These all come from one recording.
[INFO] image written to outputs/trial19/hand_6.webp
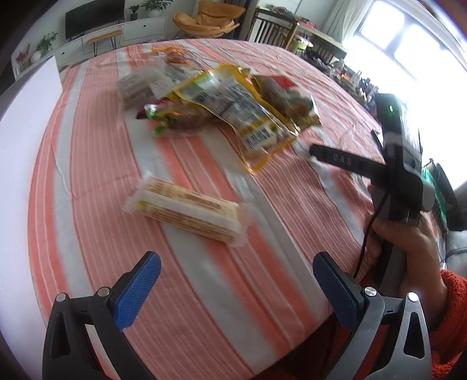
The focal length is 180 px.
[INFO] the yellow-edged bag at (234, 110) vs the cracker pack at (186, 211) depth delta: 2.3 in.
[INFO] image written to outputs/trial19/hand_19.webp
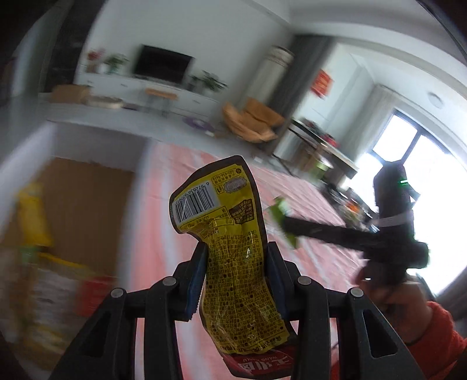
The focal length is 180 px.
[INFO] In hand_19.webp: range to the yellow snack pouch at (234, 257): 4.3 in.
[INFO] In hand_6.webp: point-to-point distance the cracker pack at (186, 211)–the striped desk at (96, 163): 5.2 in.
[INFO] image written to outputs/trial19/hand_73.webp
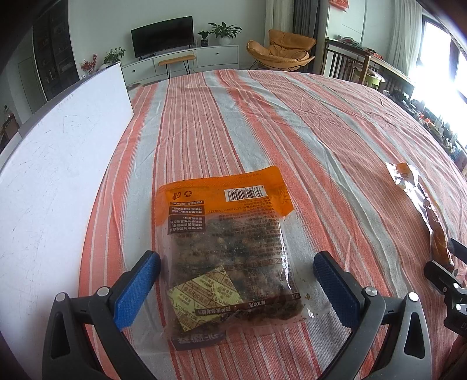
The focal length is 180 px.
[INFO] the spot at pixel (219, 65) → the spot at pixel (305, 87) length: 98.7 in.
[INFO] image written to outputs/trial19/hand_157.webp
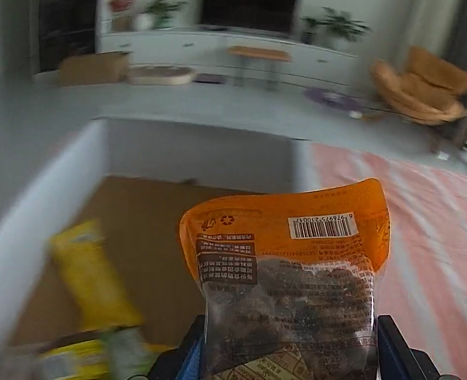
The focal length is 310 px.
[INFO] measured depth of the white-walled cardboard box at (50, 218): 11.8 in.
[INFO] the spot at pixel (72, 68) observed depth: 98.7 in.
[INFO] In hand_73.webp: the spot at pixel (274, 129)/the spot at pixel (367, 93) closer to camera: The spot at pixel (274, 129).
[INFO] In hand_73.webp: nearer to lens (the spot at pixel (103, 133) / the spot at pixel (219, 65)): The spot at pixel (103, 133).
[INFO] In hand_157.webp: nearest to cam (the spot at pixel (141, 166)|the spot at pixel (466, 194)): The spot at pixel (141, 166).
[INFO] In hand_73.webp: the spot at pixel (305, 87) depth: 12.8 in.
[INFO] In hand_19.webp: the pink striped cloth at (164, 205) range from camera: 15.0 in.
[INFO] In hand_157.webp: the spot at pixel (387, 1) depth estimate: 94.8 in.
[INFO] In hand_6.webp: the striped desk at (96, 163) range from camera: 6.4 in.
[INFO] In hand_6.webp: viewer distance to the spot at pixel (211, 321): 5.1 in.
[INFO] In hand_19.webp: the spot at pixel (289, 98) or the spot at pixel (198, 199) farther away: The spot at pixel (289, 98).
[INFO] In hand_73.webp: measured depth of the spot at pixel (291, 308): 3.3 in.
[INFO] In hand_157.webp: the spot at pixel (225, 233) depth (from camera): 4.7 in.
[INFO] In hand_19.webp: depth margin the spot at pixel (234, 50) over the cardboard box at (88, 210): 79.1 in.
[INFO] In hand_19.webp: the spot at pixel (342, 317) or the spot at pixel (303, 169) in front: The spot at pixel (342, 317).
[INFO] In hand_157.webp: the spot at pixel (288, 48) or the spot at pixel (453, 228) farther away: The spot at pixel (288, 48).
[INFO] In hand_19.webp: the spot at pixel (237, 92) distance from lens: 108.7 in.
